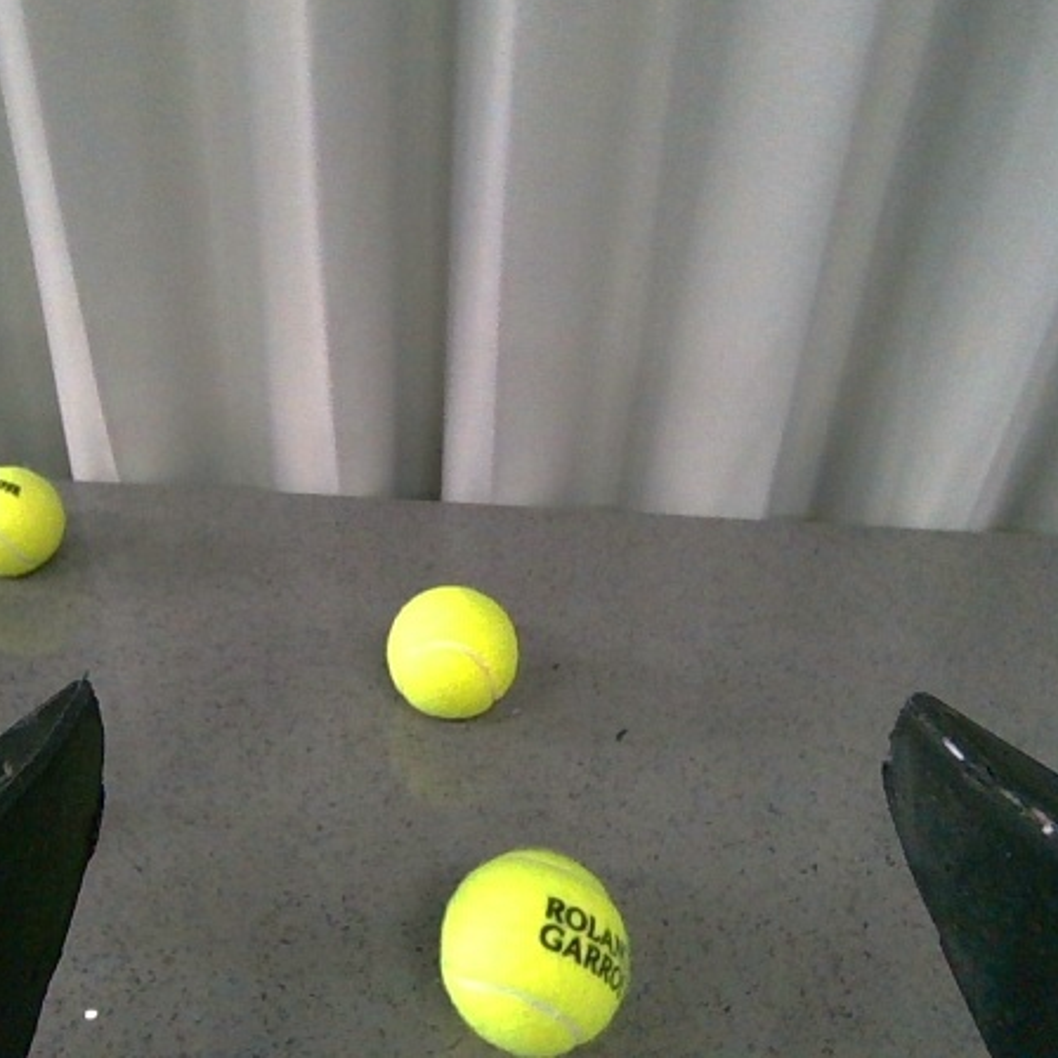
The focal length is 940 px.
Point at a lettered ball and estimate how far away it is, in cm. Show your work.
Location: (5, 516)
Edges: (5, 468), (5, 575)
Apparent size = 575 - 468 = 107 px
Actual size ≈ 6.6 cm
Depth = focal length · actual size / apparent size = 940 · 6.6 / 107 = 58.0 cm
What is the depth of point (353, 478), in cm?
69.9
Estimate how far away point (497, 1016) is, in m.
0.309
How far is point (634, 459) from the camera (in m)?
0.697
